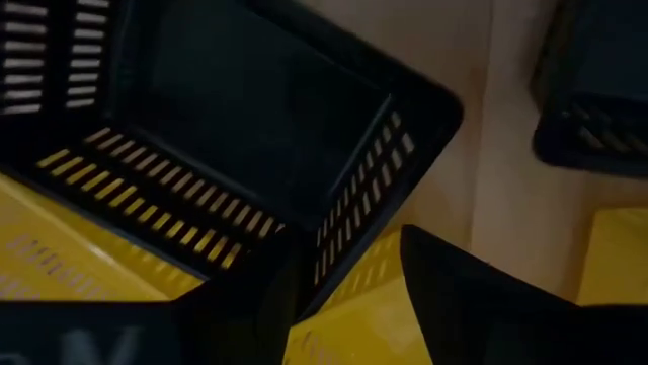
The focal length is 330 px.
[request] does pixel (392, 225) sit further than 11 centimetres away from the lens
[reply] yes
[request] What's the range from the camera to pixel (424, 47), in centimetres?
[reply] around 14.1 centimetres
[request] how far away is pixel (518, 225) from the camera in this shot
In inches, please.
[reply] around 6.5 inches
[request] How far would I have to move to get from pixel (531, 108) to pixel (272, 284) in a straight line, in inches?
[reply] around 5.4 inches
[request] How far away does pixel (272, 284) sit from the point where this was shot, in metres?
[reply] around 0.068 metres
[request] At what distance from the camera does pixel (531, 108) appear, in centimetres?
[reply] around 14.4 centimetres
